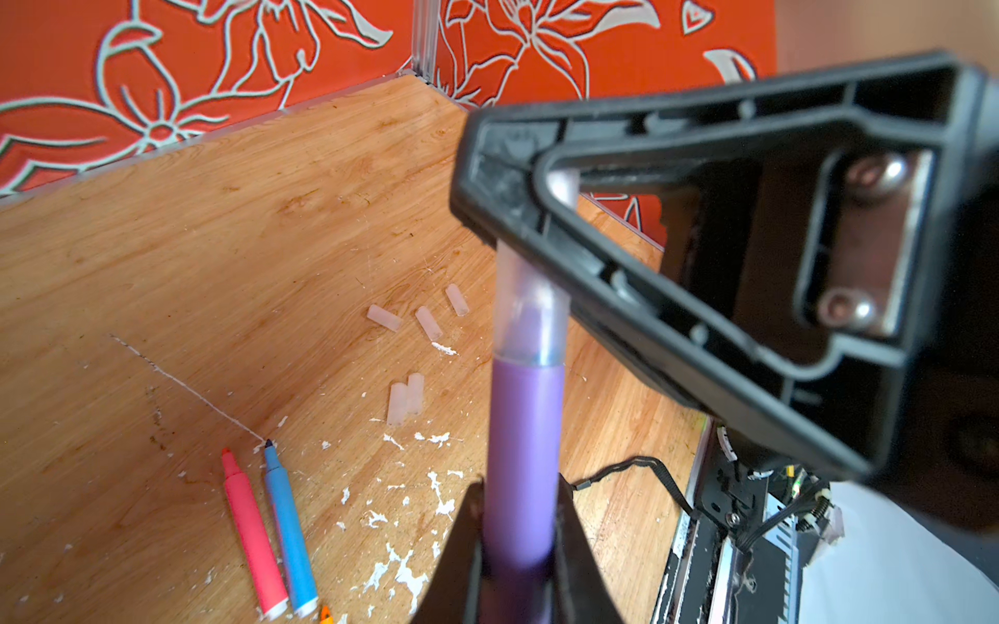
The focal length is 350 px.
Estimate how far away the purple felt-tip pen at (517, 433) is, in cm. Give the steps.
Physical size ≈ 1.4 cm
Edge pixels: (489, 432), (560, 436)
Size in pixels = √((560 - 489)² + (436 - 432)²) = 71 px
Distance from the camera = focal length · physical size / size in pixels = 350 · 1.4 / 71 = 6.9 cm
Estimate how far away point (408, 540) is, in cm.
29.1
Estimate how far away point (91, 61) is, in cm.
36.8
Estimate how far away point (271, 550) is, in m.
0.26
